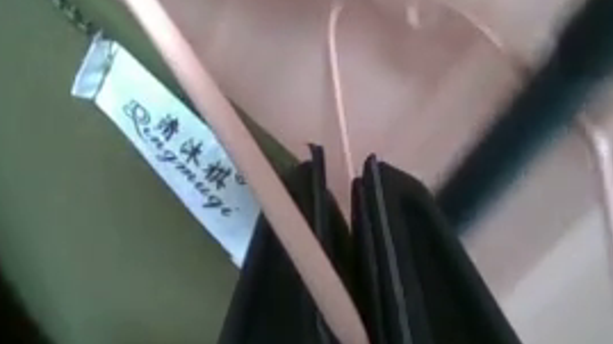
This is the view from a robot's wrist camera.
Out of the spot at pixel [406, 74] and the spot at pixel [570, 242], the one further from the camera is the spot at pixel [570, 242].
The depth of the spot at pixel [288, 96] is 49.5 centimeters.
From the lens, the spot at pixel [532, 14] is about 43.2 centimeters away.
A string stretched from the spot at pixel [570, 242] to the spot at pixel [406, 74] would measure 22.7 centimeters.
